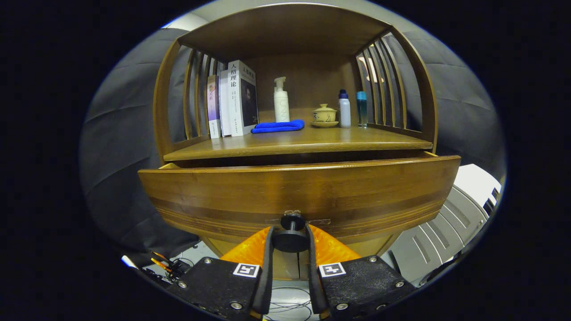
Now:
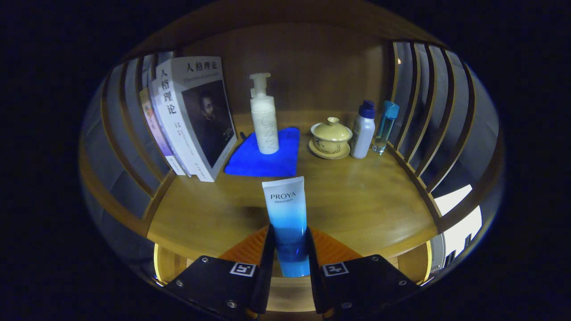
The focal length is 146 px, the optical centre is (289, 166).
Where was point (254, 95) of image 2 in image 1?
[276, 90]
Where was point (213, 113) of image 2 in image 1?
[250, 99]
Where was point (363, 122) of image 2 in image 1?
[341, 101]
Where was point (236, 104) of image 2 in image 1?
[261, 103]
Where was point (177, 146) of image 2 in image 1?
[225, 108]
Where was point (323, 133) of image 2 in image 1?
[317, 109]
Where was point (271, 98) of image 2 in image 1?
[285, 92]
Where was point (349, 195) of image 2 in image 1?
[339, 132]
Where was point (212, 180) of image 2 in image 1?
[242, 134]
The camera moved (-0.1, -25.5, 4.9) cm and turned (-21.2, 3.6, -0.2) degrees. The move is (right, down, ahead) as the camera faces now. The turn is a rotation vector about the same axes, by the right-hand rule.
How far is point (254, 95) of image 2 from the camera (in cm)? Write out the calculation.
Match in image 1: (276, 90)
Lens distortion: too large to triangulate
Depth by eye ≈ 21.4 cm
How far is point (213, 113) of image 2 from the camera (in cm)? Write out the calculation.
Match in image 1: (250, 99)
Lens distortion: too large to triangulate
Depth by eye ≈ 23.5 cm
